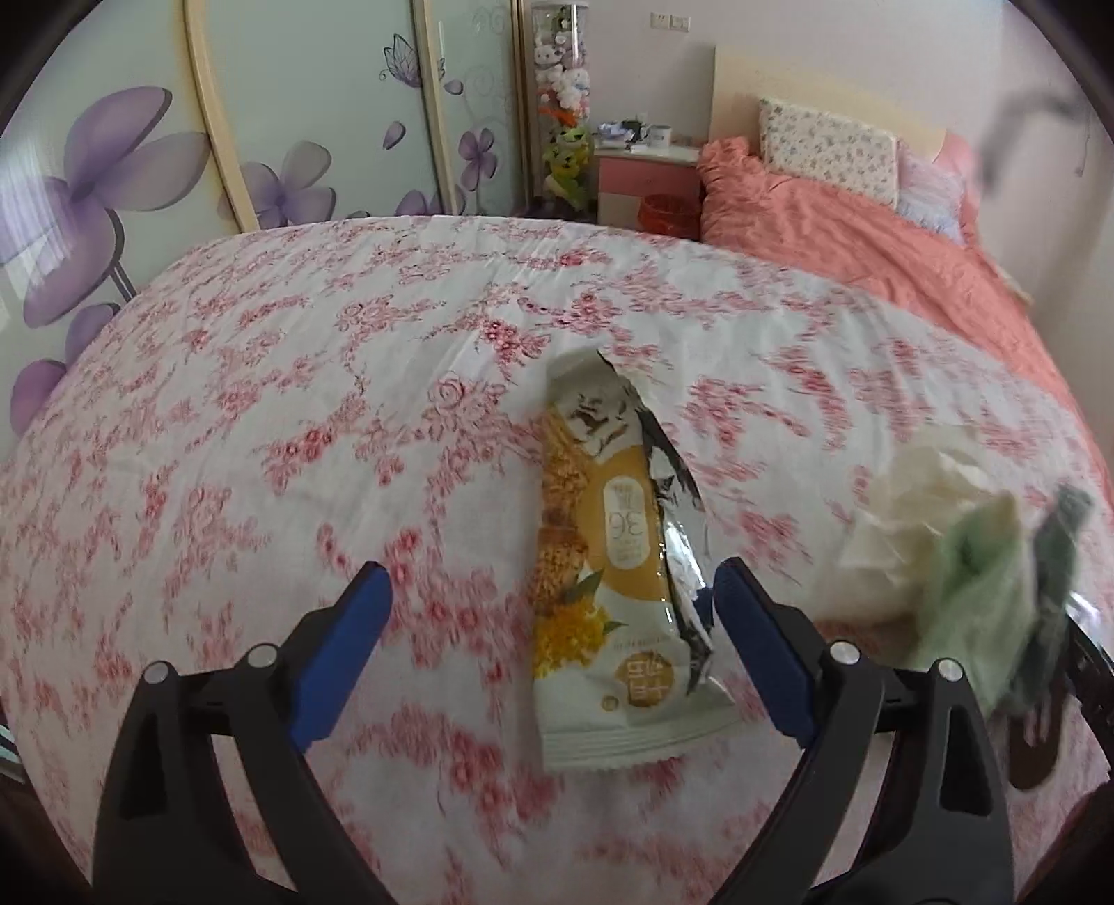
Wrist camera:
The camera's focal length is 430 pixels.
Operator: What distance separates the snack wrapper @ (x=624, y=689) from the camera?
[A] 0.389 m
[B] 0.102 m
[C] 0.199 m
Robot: B
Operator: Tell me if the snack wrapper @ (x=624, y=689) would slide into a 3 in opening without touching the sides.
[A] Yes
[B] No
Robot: A
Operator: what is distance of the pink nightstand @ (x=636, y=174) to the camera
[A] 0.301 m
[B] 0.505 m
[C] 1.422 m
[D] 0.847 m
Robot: C
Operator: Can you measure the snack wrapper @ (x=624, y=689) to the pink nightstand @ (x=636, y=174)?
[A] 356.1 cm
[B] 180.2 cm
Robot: B
